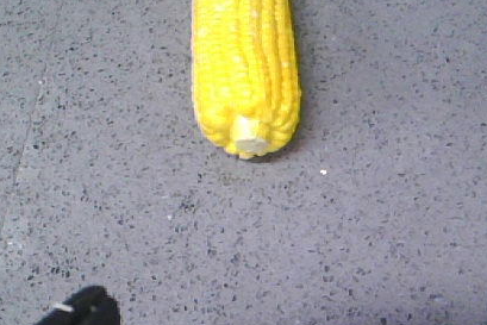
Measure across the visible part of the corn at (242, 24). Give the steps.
Actual span ≈ 4.9 cm
Edge pixels: (191, 26), (292, 24)
Span in pixels = √((292 − 191)² + (26 − 24)²) = 101 px
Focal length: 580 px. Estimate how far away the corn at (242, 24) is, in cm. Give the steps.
Distance from the camera = focal length × actual span ÷ span in pixels = 580 × 4.9 ÷ 101 = 28.1 cm
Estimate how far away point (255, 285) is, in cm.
26.1
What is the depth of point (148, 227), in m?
0.273
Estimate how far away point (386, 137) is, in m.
0.297
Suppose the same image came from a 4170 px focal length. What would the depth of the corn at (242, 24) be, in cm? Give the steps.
Distance from the camera = focal length × actual span ÷ span in pixels = 4170 × 4.9 ÷ 101 = 202.3 cm
